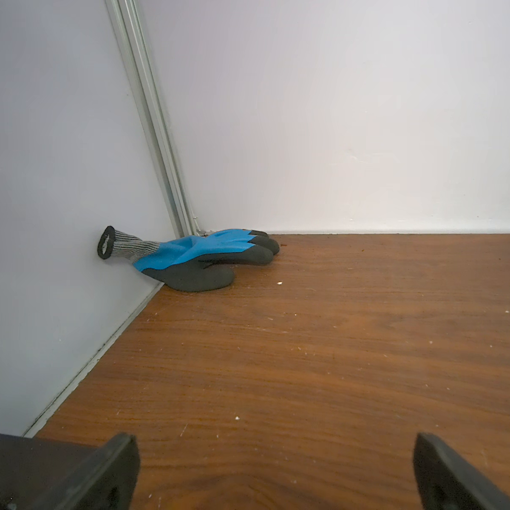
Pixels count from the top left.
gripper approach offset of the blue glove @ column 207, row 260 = 11.8 in.
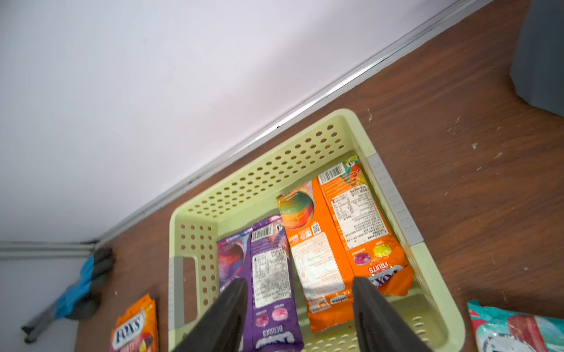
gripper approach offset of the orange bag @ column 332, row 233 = 4.9 in.
